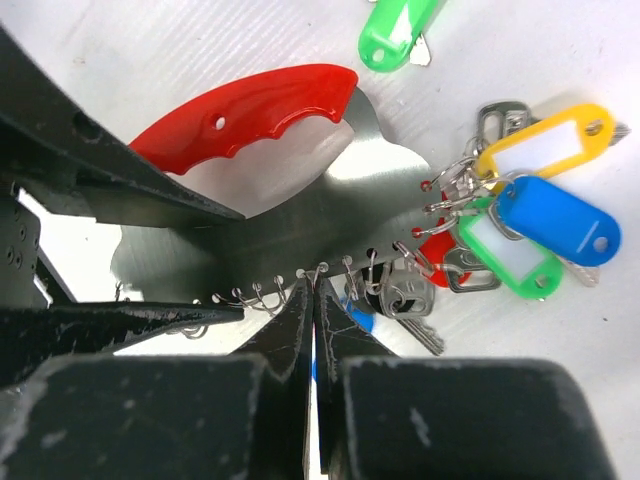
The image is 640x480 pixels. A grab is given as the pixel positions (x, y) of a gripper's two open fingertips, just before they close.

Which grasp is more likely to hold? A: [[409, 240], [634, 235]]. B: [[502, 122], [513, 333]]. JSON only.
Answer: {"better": "A", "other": "slips"}

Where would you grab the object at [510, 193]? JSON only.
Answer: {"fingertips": [[402, 249], [632, 209]]}

